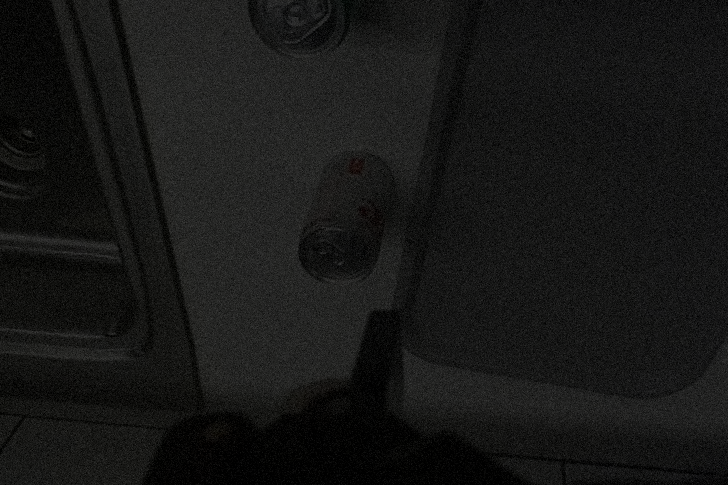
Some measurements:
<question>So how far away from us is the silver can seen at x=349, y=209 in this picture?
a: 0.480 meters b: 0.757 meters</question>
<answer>a</answer>
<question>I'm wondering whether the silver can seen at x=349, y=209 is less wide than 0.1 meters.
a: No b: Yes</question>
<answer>b</answer>
